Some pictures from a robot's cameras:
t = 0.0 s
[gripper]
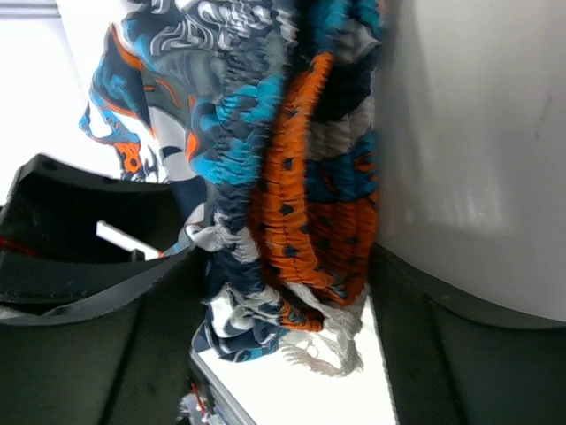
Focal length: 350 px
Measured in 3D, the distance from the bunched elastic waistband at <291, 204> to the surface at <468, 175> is 5.7cm.
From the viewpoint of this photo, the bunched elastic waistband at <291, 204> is 11.8cm away.
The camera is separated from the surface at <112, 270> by 15.9cm.
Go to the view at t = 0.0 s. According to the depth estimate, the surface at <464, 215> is 11.4cm from the camera.
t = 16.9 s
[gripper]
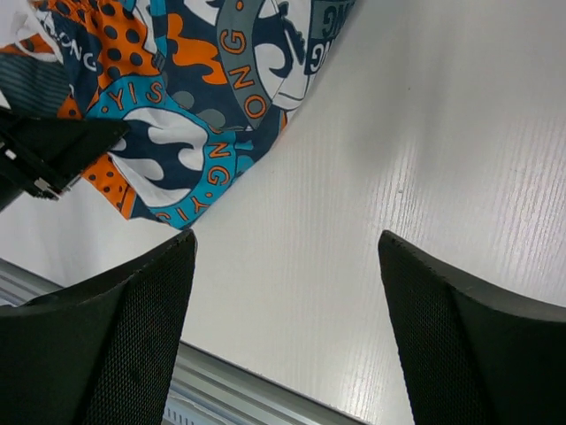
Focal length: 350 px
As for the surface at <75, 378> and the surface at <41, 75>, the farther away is the surface at <41, 75>.
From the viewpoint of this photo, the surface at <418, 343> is 10.6cm away.
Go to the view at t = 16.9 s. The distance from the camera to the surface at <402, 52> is 26.6cm.
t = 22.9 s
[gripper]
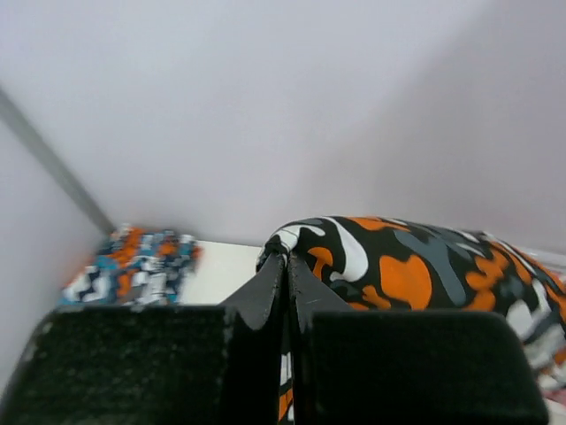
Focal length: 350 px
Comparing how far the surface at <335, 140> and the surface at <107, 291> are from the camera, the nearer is the surface at <335, 140>.
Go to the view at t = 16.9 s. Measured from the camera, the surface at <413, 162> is 28.0cm away.
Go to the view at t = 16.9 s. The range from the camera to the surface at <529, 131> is 24.2cm.
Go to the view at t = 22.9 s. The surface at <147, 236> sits 91.8cm from the camera.
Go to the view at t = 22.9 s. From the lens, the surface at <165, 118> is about 63.9cm away.
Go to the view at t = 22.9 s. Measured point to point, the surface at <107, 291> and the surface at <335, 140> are 65.6cm apart.
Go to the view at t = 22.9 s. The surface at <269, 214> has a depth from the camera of 76.9cm.
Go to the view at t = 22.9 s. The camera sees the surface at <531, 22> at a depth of 39.2cm.
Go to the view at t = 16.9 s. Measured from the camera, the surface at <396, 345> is 32.1cm away.
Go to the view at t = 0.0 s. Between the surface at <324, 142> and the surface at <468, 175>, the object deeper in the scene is the surface at <324, 142>.
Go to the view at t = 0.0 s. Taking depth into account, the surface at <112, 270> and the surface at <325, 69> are 13.1cm apart.
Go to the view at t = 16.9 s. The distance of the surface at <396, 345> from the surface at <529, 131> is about 20.9cm.
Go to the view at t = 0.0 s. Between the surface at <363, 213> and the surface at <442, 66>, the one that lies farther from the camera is the surface at <363, 213>.
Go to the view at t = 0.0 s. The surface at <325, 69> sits 10.8cm from the camera.
